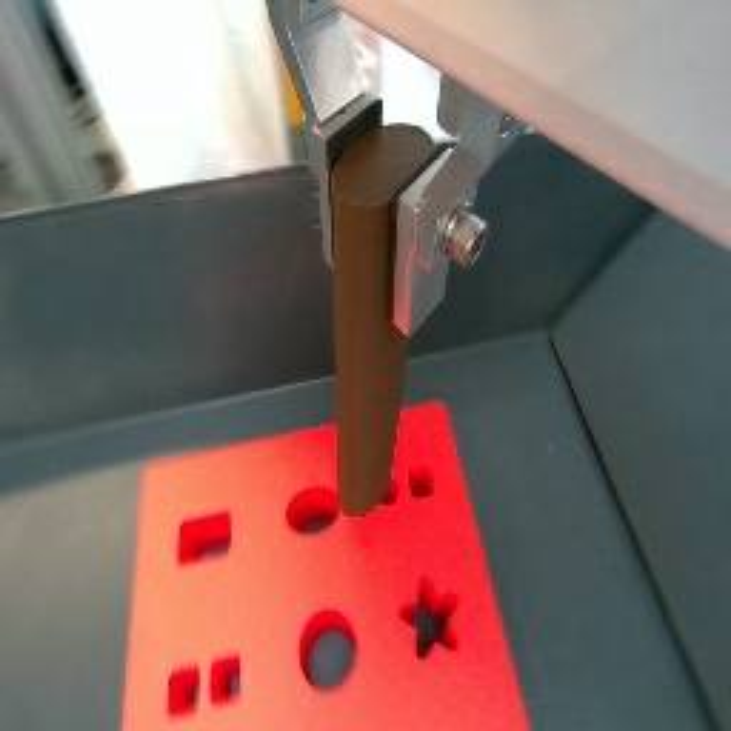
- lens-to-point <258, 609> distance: 0.280 metres
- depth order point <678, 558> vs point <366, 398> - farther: point <678, 558>
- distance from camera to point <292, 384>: 0.412 metres
